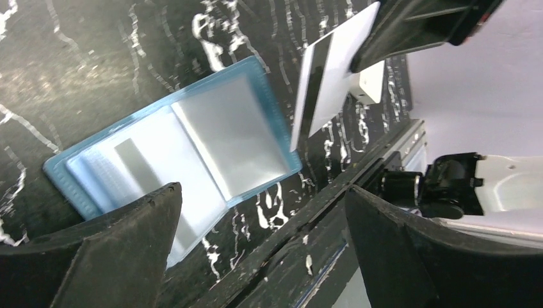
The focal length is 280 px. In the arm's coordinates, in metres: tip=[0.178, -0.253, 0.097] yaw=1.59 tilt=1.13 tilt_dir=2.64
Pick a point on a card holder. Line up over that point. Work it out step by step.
Card holder: pixel (204, 140)
Where the gripper would land: (189, 182)
Offset right in the picture ~ 0.013 m
Offset up in the picture ~ 0.031 m
Picture right, in the arm's axes = (cos(yaw), sin(yaw)) = (cos(1.59), sin(1.59)) = (-0.019, 1.000)
Picture up, in the arm's axes = (-sin(yaw), cos(yaw)) = (-1.000, -0.019)
Move = offset right * picture right + offset up * picture up = 0.013 * (-0.019, 1.000) + 0.031 * (-1.000, -0.019) = (-0.031, 0.012) m
Target = tip + move = (0.178, -0.253) + (-0.031, 0.012) = (0.147, -0.241) m
Distance to move = sqrt((-0.031)**2 + 0.012**2) = 0.033 m
Lined up before the move (within 0.02 m)? 0.033 >= 0.02, so no
